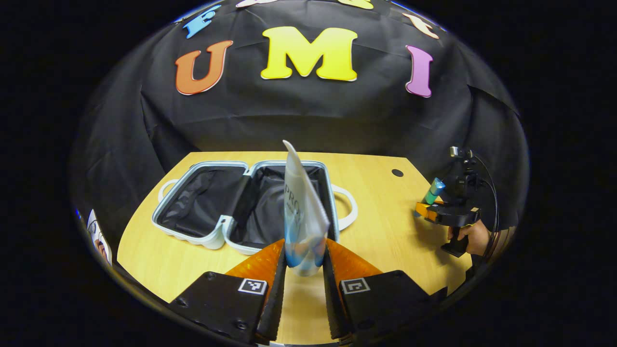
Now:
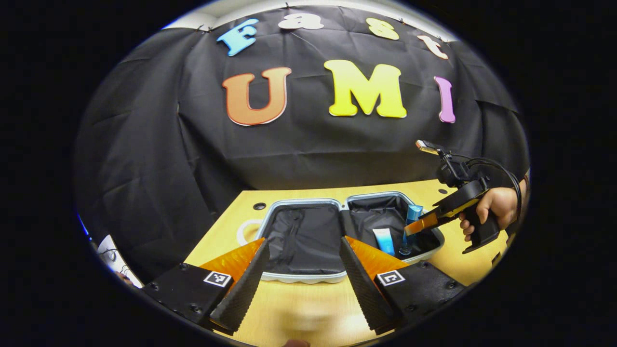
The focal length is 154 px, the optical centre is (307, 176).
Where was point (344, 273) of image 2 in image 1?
[208, 238]
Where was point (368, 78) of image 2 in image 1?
[311, 41]
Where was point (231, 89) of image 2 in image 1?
[180, 66]
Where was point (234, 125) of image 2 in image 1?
[180, 95]
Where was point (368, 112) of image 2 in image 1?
[305, 74]
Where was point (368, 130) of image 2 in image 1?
[305, 93]
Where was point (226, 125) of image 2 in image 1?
[174, 96]
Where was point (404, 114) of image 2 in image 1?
[353, 78]
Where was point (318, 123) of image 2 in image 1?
[250, 87]
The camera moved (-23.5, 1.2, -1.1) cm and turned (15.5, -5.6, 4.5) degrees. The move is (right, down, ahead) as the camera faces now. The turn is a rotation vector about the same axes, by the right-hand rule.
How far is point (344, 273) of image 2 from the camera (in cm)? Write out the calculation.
Same point in image 1: (208, 238)
Lens distortion: too large to triangulate
Estimated depth ≈ 23.0 cm
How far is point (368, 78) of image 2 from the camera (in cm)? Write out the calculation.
Same point in image 1: (311, 41)
Lens distortion: too large to triangulate
Estimated depth ≈ 47.9 cm
